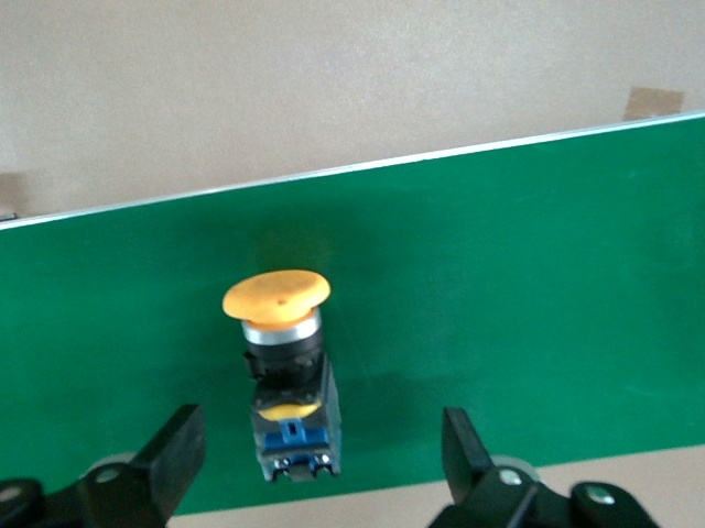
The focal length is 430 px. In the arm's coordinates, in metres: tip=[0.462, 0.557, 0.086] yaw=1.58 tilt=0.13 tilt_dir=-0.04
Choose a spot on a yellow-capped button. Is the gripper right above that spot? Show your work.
Yellow-capped button: at (285, 363)
Spot straight below the gripper: (327, 420)
Error right in the picture ≈ -0.014 m
Error up in the picture ≈ 0.027 m
Picture right, in the arm's axes = (cos(yaw), sin(yaw)) = (cos(1.58), sin(1.58)) = (-0.009, 1.000)
Picture up, in the arm's axes = (-sin(yaw), cos(yaw)) = (-1.000, -0.009)
Move = error right × picture right + error up × picture up = -0.014 × (-0.009, 1.000) + 0.027 × (-1.000, -0.009) = (-0.027, -0.014) m
Target = tip + move = (0.462, 0.557) + (-0.027, -0.014) = (0.435, 0.543) m
Distance to move = √((-0.027)² + (-0.014)²) = 0.030 m
Lined up (within 0.02 m)? 0.030 ≥ 0.02, so no
